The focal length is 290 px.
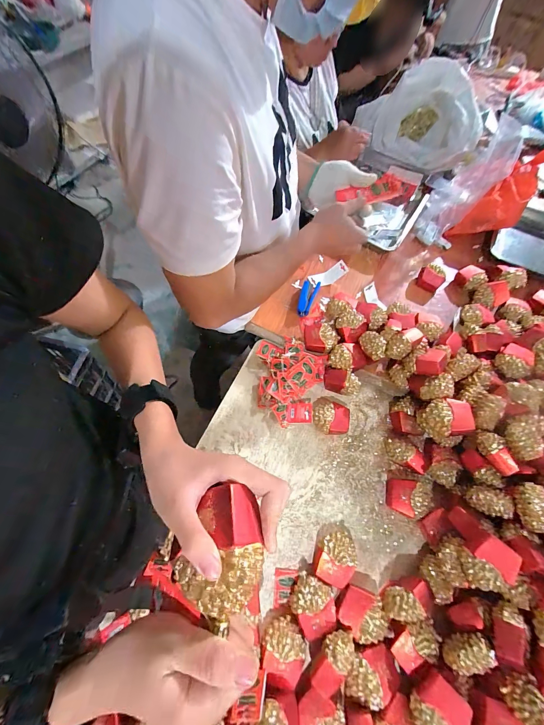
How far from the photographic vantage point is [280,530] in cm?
56.6

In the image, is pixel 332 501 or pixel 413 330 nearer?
pixel 332 501

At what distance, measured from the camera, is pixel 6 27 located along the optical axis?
1.55 metres

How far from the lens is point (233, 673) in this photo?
181 millimetres

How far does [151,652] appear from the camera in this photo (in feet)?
0.63

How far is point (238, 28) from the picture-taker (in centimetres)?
31.3

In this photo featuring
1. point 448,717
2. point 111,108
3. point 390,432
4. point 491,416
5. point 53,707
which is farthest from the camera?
point 390,432

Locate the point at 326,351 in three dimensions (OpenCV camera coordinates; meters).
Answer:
(0.130, -0.027, 0.693)

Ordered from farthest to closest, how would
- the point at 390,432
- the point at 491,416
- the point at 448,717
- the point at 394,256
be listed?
the point at 394,256 > the point at 390,432 > the point at 491,416 > the point at 448,717

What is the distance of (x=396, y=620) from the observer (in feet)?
1.62

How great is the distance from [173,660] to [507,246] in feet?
4.44

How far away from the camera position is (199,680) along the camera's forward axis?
0.18m

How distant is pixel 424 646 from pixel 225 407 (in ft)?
1.78

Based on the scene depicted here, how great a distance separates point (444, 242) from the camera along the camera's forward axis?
942 mm

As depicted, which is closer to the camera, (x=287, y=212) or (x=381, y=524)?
(x=287, y=212)

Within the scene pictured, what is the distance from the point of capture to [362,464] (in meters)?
0.63

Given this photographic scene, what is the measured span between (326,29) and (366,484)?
0.72 metres

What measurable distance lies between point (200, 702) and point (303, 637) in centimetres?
39.7

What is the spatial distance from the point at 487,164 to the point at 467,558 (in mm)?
1048

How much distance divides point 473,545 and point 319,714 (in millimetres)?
351

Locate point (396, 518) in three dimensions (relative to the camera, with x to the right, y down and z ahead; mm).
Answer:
(253, 319, 593)

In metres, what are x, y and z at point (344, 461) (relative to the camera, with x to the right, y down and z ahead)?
(0.158, 0.215, 0.633)
